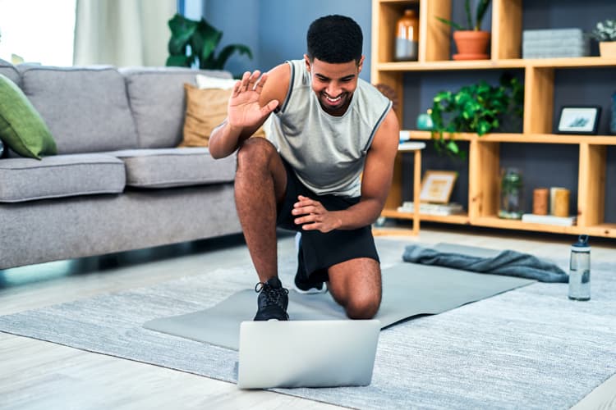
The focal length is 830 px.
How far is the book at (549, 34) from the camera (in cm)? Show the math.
Edge pixels: (522, 35), (584, 33)
True size ≈ 30.2 cm
Size in the image = sqrt((584 - 522)^2 + (35 - 33)^2) = 62 px
Distance = focal length * true size / size in the image = 830 * 30.2 / 62 = 404.3 cm
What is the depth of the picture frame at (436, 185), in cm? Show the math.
Edge pixels: (421, 187), (454, 187)
True size ≈ 18.2 cm
Size in the image = 454 - 421 = 33 px
Distance = focal length * true size / size in the image = 830 * 18.2 / 33 = 457.8 cm
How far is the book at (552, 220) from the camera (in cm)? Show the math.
Edge pixels: (521, 218), (575, 221)
True size ≈ 26.6 cm
Size in the image = sqrt((575 - 521)^2 + (221 - 218)^2) = 54 px
Distance = focal length * true size / size in the image = 830 * 26.6 / 54 = 408.9 cm
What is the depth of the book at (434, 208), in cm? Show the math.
Edge pixels: (397, 208), (463, 209)
True size ≈ 35.4 cm
Size in the image = sqrt((463 - 397)^2 + (209 - 208)^2) = 66 px
Distance = focal length * true size / size in the image = 830 * 35.4 / 66 = 445.2 cm
